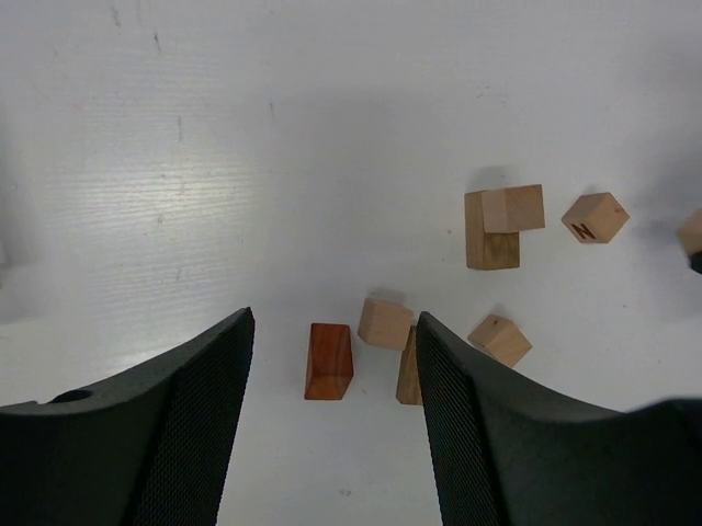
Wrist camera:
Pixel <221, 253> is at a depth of 12 inches.
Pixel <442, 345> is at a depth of 4 inches.
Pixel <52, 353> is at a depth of 11 inches.
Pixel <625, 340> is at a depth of 15 inches.
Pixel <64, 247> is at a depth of 11 inches.
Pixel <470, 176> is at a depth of 13 inches.
